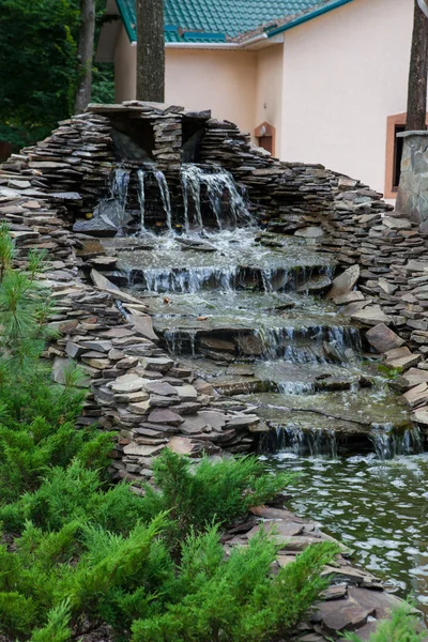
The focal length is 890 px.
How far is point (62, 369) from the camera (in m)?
7.191
